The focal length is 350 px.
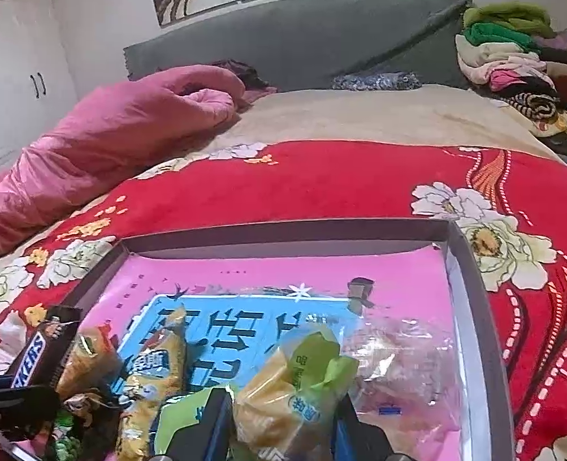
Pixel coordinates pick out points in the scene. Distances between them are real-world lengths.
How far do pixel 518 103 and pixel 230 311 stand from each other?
1.48 metres

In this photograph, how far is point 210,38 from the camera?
1.94 m

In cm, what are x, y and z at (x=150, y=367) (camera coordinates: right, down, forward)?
(-7.5, 7.4, 17.2)

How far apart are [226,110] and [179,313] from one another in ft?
3.24

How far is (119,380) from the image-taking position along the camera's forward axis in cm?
19.3

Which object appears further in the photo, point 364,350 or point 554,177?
point 554,177

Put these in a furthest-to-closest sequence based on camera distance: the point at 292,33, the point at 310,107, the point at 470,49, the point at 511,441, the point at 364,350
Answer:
the point at 292,33
the point at 470,49
the point at 310,107
the point at 364,350
the point at 511,441

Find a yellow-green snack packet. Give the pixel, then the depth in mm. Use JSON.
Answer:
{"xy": [290, 393], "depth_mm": 96}

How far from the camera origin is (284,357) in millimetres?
104

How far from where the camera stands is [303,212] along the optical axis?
361 millimetres

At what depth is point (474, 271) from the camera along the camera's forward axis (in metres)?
0.18

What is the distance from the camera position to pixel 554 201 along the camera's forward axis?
31.0 centimetres

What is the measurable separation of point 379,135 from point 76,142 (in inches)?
24.92

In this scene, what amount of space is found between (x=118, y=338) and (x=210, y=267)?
0.10 metres

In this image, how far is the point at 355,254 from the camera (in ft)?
0.86

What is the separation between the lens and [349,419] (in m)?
0.09

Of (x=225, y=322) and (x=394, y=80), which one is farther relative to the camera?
(x=394, y=80)

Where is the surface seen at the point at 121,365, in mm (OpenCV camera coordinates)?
(-111, 87, 205)
